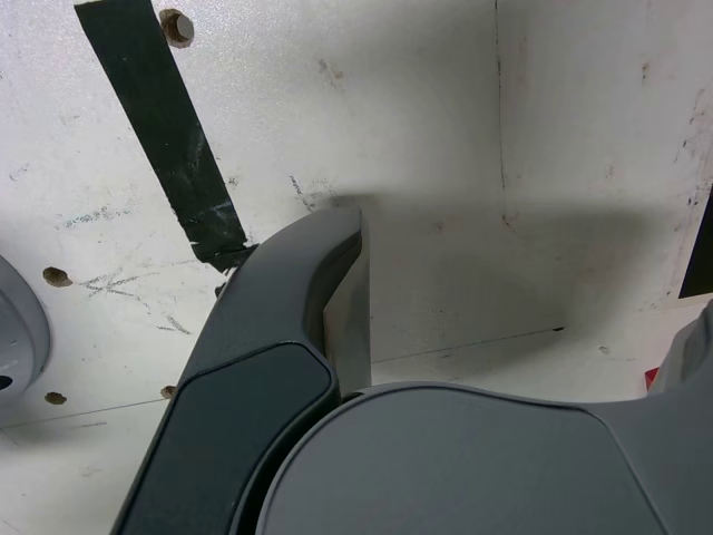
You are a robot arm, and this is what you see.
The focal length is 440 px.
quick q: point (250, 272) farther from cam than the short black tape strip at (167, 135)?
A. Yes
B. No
B.
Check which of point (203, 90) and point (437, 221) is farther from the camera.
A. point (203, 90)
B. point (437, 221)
B.
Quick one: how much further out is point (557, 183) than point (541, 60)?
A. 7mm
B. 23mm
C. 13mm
B.
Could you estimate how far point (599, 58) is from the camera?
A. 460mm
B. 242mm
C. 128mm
C.
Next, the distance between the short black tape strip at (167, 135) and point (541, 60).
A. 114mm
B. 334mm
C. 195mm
A.
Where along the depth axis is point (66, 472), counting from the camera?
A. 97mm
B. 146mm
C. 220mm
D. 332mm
C.
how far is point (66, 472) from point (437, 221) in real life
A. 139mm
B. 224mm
B.
